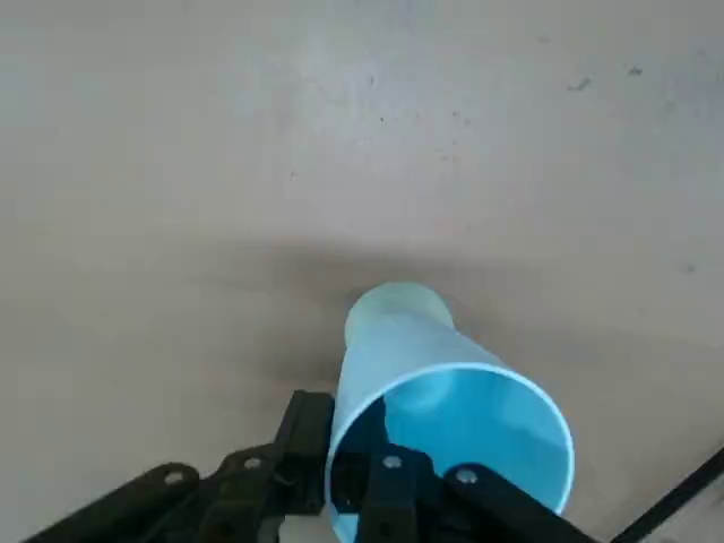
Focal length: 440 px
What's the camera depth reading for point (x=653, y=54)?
270 mm.

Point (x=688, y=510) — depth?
331 mm.

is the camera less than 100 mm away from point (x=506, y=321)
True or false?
False.

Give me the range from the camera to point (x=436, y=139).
279 mm.

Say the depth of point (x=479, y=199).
287 mm.

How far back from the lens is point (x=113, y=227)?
288 mm.

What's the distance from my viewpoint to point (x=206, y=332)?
303 mm.

